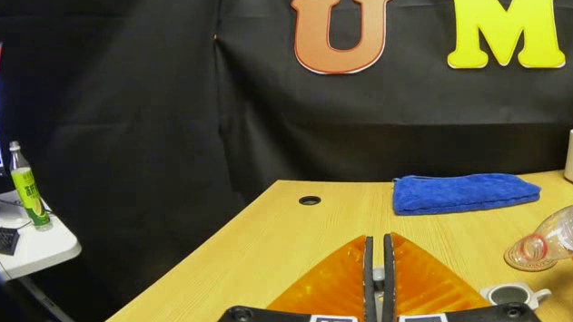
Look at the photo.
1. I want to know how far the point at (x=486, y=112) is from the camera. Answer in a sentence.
The distance from the camera to the point at (x=486, y=112) is 593 millimetres.
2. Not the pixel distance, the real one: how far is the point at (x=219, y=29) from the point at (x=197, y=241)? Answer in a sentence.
The 3D distance between the point at (x=219, y=29) and the point at (x=197, y=241) comes to 743 millimetres.
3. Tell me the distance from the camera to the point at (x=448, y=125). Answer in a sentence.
The distance from the camera to the point at (x=448, y=125) is 641 millimetres.
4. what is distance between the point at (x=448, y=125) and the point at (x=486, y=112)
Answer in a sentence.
The point at (x=448, y=125) and the point at (x=486, y=112) are 111 millimetres apart.
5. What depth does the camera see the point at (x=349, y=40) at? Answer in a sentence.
Along the camera's viewing axis, the point at (x=349, y=40) is 715 millimetres out.
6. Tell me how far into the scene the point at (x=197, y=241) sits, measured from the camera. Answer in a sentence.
Along the camera's viewing axis, the point at (x=197, y=241) is 859 millimetres out.
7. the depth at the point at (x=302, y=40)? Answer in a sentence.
The point at (x=302, y=40) appears at a camera distance of 766 millimetres.
